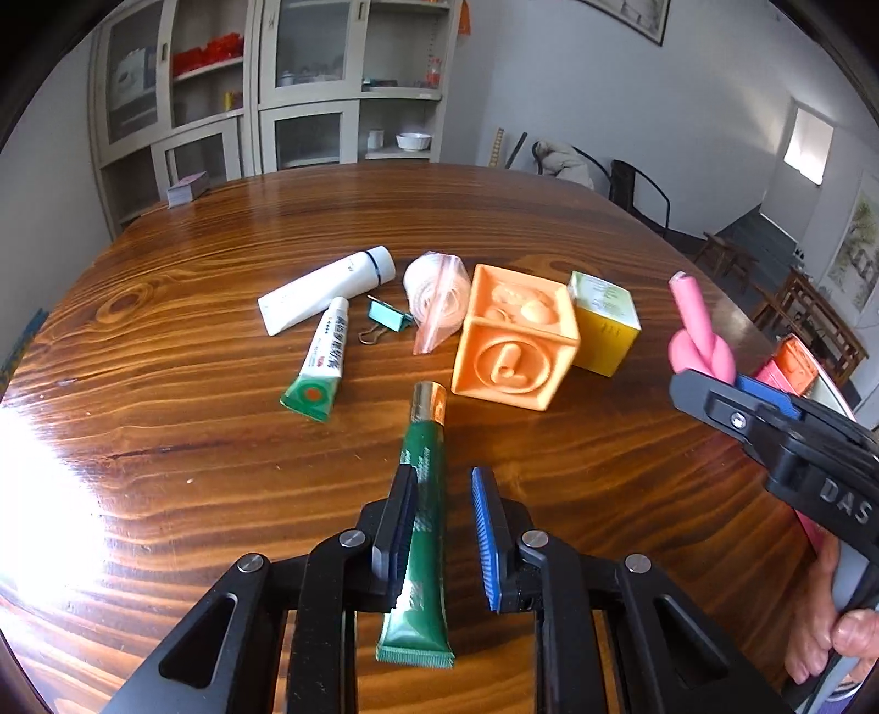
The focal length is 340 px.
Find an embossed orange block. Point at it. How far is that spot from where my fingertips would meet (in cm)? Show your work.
Where the fingertips would meet: pixel (444, 475), depth ≈ 13.1 cm
Embossed orange block: pixel (520, 338), depth ≈ 15.5 cm
Ahead = object depth - fingertip depth = 15.5 - 13.1 = 2.4 cm
Right of the fingertips ≈ 3.5 cm
Down from the fingertips ≈ -5.8 cm
Straight-line distance = √(ahead² + right² + down²) = √(2.4² + 3.5² + (-5.8)²) = 7.2 cm
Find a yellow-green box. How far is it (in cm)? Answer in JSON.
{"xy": [605, 313], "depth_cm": 18.2}
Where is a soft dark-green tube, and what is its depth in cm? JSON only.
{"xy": [413, 633], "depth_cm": 7.3}
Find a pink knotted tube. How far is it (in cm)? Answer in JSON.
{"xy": [694, 348], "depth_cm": 13.4}
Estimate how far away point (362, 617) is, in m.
0.11
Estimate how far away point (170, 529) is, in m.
0.11
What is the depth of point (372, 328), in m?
0.21
